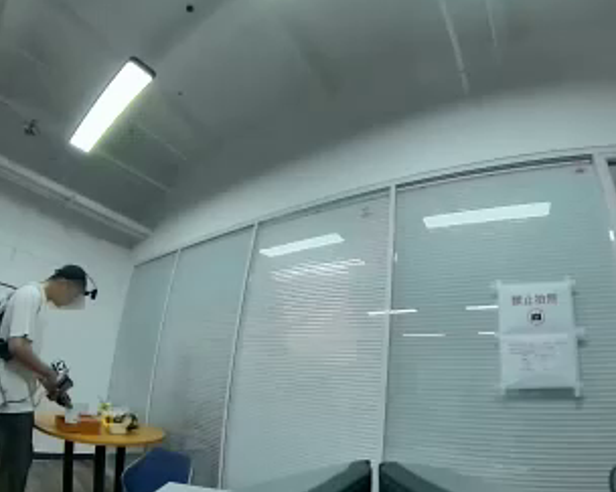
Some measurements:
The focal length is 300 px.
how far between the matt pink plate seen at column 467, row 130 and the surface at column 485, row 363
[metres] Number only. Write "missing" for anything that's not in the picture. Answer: missing
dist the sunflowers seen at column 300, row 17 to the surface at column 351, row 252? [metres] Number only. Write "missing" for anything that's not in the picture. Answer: missing
